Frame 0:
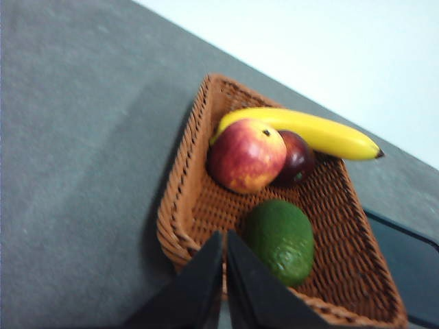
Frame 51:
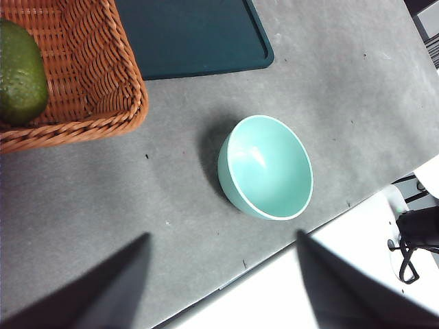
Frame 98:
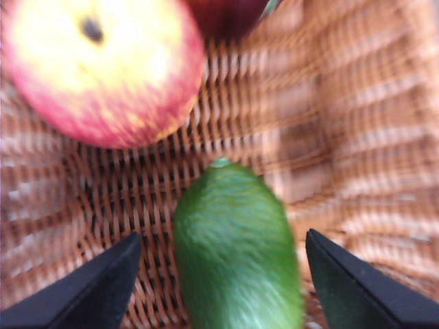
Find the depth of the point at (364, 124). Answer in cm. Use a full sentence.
The distance between the camera and the point at (364, 124) comes out to 15.0 cm.

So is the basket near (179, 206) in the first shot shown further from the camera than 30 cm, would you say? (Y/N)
N

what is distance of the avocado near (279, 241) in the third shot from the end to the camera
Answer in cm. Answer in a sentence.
In camera coordinates, the avocado near (279, 241) in the third shot from the end has a depth of 23.3 cm.

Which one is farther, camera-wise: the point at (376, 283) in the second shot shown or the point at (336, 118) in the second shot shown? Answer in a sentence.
Between the point at (376, 283) in the second shot shown and the point at (336, 118) in the second shot shown, the one lying at greater depth is the point at (336, 118) in the second shot shown.

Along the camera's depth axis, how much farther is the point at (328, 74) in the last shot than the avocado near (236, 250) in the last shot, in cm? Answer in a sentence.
Depth-wise, the point at (328, 74) in the last shot exceeds the avocado near (236, 250) in the last shot by 4.6 cm.

